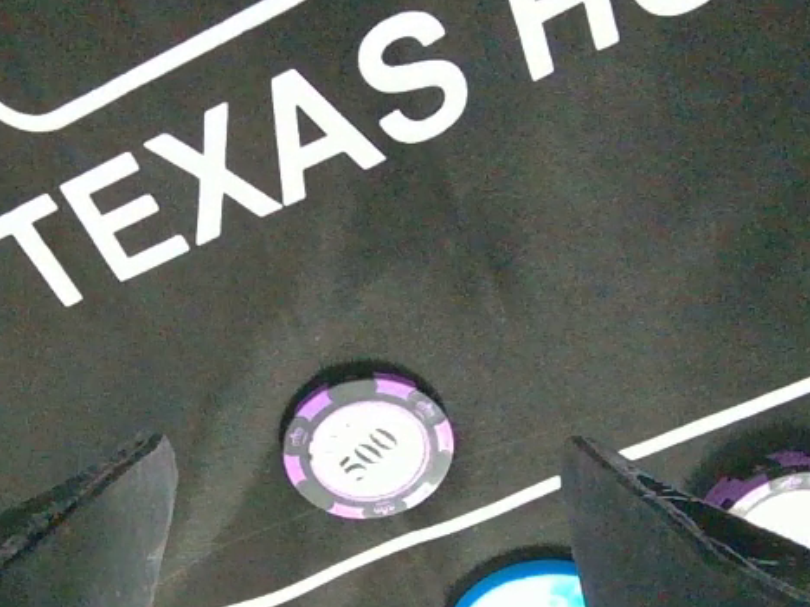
Find the true width of the purple-edged chip at column 369, row 433. (in cm) Round it.
Answer: 4 centimetres.
I'd like the distance from the camera to the purple-edged chip at column 369, row 433. (in cm) Round it.
Answer: 17 centimetres.
